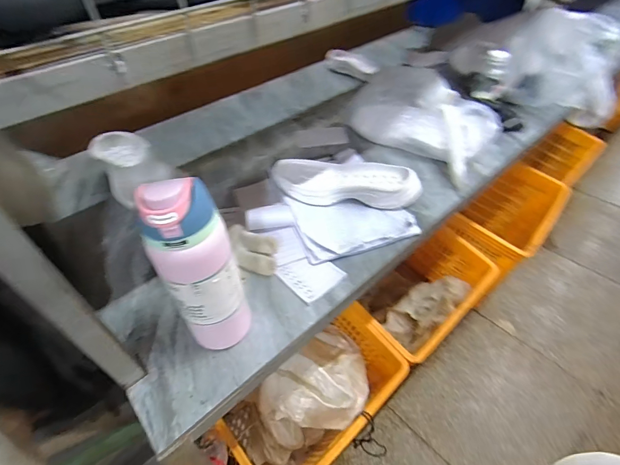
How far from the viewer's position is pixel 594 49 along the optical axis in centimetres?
95.3

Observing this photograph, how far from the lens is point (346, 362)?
0.990 m

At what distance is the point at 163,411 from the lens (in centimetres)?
43.6

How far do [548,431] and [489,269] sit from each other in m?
0.659

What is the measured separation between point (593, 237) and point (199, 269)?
246.9cm

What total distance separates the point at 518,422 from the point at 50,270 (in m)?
1.539

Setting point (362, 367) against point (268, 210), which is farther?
point (362, 367)

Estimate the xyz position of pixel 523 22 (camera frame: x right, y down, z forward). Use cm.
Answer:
(62.2, -61.5, 100.5)

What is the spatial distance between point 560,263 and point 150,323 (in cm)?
189.1

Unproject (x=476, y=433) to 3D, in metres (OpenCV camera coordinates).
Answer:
(0.604, 0.729, 1.246)

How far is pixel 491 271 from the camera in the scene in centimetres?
114.9

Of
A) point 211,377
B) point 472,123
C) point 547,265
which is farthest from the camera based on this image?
point 547,265

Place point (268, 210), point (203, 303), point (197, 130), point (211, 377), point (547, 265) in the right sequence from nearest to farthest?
point (203, 303), point (211, 377), point (268, 210), point (197, 130), point (547, 265)

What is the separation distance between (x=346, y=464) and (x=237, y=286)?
3.550 feet

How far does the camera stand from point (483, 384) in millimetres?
1364

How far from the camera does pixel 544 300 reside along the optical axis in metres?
1.604

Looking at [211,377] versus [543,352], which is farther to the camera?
[543,352]

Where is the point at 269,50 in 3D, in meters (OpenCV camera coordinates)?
(-0.179, -0.801, 1.517)

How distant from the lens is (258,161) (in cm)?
84.6

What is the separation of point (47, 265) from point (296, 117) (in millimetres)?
828

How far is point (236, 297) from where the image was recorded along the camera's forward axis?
44.4 centimetres

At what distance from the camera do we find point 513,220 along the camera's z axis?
167.0cm
